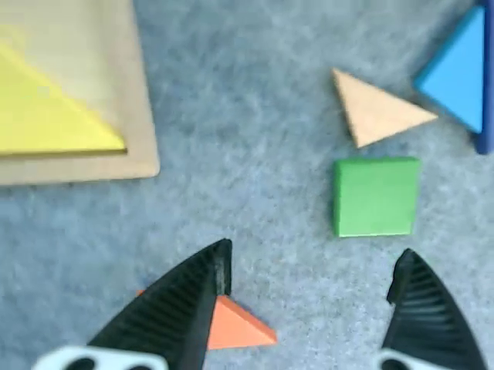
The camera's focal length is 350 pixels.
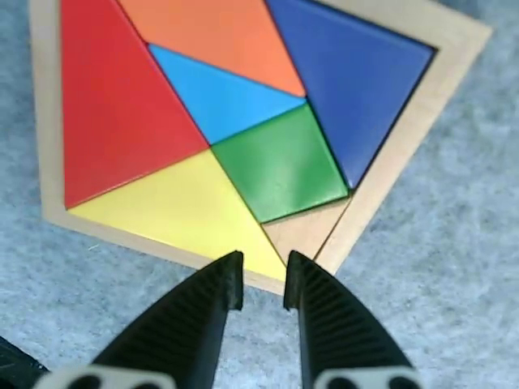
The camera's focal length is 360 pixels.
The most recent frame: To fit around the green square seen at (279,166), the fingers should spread 3.5 centimetres.
